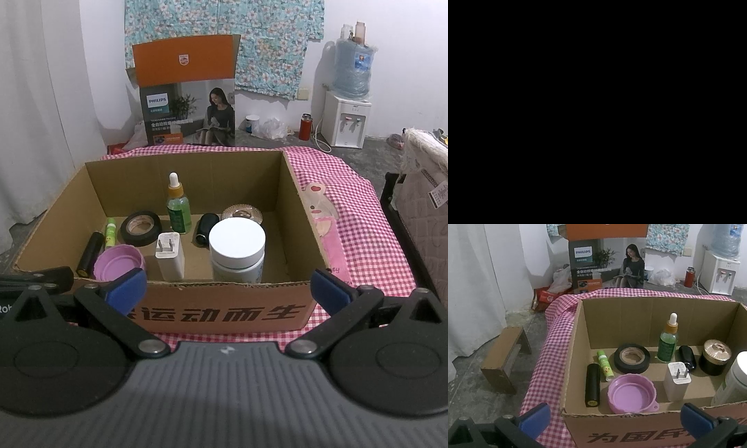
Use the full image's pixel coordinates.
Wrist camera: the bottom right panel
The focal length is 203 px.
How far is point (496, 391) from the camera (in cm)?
90.0
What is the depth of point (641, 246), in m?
1.030
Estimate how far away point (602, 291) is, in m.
0.516
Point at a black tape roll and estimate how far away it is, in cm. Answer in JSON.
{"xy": [631, 359], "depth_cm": 37.6}
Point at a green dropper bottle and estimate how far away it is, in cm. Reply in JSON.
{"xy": [668, 344], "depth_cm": 34.3}
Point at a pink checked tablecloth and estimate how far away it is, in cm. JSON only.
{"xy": [549, 346], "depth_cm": 40.4}
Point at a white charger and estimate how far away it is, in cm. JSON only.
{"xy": [677, 383], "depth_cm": 28.2}
